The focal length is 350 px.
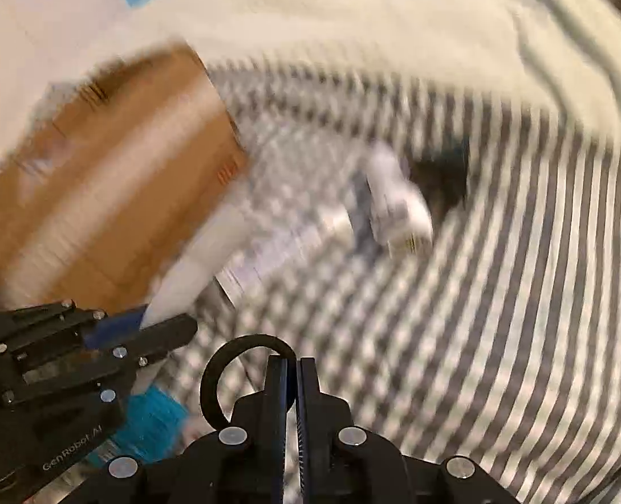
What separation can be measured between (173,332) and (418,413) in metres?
0.16

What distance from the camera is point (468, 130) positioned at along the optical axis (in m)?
0.29

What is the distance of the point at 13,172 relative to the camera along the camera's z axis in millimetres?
306

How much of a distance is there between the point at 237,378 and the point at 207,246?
0.427ft

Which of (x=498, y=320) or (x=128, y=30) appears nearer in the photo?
(x=498, y=320)

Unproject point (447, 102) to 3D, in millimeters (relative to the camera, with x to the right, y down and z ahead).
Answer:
(132, -143, 297)

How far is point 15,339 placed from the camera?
13.0 cm

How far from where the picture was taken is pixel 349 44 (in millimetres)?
373

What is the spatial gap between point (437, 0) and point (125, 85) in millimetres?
480

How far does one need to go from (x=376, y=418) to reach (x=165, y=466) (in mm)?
177

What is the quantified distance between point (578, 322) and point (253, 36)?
0.56 meters

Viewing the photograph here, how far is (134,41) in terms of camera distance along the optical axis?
60.5cm

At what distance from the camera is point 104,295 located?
0.24m

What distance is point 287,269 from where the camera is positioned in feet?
0.89

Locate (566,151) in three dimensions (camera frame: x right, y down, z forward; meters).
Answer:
(0.234, -0.095, 0.250)

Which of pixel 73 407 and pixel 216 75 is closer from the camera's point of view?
pixel 73 407

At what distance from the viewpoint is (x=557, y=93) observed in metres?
0.28

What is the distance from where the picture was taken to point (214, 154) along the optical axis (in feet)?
1.00

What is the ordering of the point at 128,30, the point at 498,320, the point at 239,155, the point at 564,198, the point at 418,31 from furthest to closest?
the point at 128,30, the point at 418,31, the point at 239,155, the point at 564,198, the point at 498,320

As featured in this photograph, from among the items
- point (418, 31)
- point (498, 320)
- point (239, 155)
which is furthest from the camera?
point (418, 31)

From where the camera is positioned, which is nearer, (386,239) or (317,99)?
(386,239)

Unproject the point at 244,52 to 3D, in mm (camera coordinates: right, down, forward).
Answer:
(-89, -290, 442)

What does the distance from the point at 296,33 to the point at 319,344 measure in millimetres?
453
